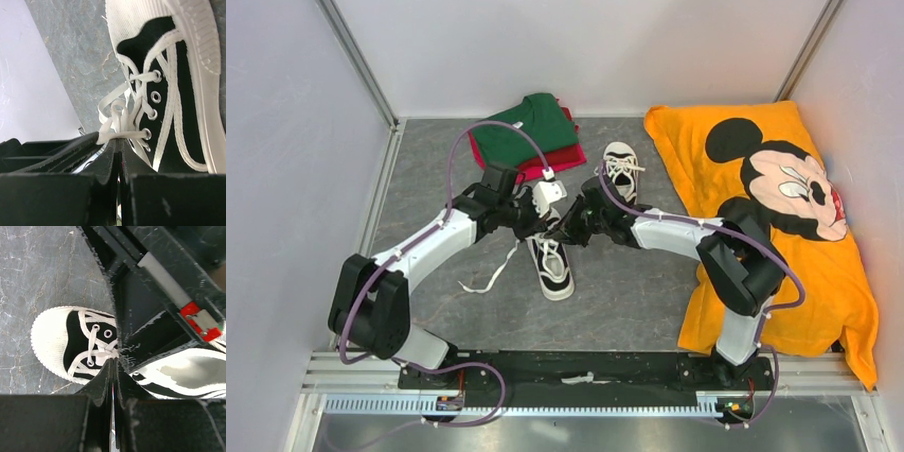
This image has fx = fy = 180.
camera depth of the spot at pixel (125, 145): 5 inches
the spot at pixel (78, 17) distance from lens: 11 inches
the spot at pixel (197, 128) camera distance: 5 inches
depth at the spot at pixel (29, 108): 24 inches
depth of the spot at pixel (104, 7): 9 inches
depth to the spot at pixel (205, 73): 5 inches
